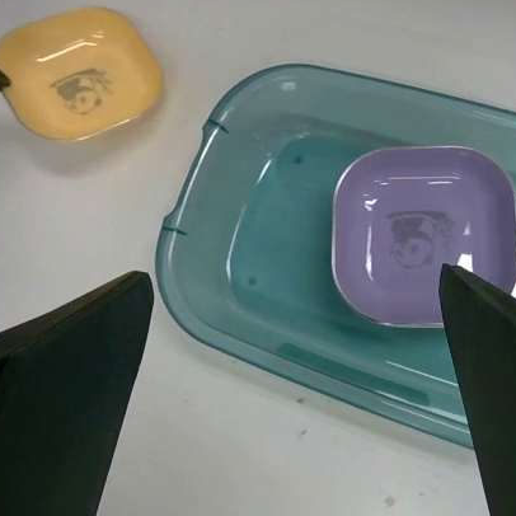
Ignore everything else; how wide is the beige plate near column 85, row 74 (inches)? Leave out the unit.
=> 5.7
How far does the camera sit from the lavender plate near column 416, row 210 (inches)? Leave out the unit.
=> 16.6
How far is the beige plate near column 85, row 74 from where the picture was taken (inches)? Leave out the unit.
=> 20.2
